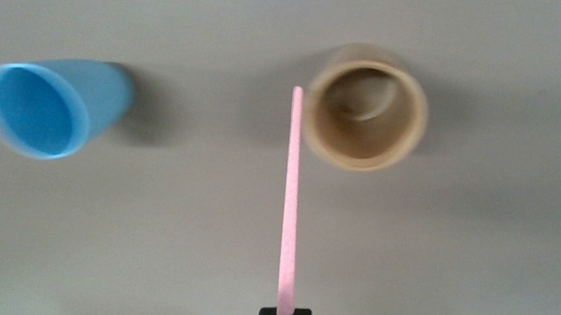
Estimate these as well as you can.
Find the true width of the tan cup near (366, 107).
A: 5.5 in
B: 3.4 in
B
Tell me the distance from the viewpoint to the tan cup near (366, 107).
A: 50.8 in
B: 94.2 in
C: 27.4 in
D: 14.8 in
D
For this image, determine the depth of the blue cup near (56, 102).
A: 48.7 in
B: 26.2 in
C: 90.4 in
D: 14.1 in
D
